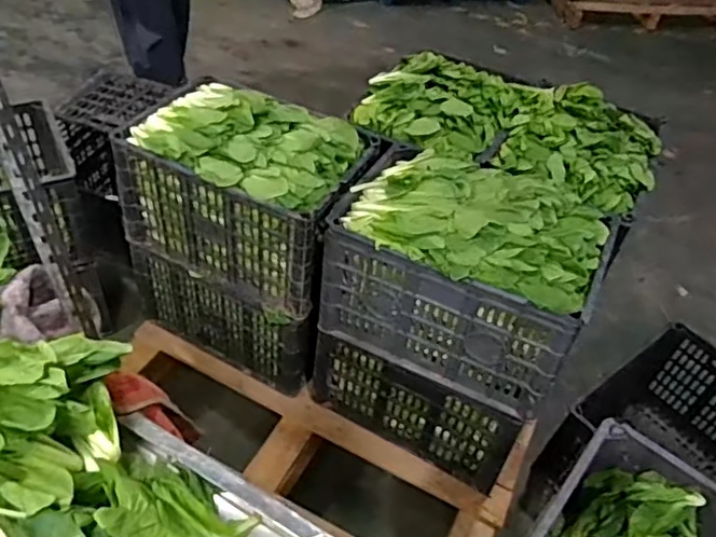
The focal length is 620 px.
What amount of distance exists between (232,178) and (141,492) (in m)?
0.718

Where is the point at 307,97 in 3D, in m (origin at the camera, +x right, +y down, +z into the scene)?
(-0.222, -0.756, 2.743)

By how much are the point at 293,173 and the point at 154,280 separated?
0.521m

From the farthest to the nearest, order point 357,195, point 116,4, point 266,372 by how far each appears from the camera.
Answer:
1. point 116,4
2. point 266,372
3. point 357,195

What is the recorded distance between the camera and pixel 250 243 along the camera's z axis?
126.0 cm

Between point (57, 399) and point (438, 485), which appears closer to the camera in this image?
point (57, 399)

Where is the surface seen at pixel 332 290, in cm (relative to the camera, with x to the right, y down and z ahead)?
(-5.1, 4.4, 123.6)

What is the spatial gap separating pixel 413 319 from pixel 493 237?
0.221 meters

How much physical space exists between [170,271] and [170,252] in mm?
58

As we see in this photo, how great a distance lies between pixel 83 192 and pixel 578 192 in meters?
1.332

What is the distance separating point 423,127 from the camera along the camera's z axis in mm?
1370

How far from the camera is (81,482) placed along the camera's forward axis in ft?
1.946

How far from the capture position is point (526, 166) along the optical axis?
1.314 metres

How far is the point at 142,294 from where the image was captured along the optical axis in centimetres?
156.6

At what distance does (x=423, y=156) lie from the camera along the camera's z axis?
1.299 metres

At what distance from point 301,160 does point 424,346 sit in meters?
0.438

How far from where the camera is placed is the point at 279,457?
1.429 metres

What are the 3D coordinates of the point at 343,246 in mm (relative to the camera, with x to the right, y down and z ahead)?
(-27, -41, 1145)

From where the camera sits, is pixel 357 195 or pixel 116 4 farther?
pixel 116 4

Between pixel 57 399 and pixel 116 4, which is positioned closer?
pixel 57 399

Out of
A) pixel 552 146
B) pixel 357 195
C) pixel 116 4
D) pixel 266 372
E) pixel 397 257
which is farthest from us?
pixel 116 4

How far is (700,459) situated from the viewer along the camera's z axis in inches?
64.48

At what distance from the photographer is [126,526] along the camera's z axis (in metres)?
0.518
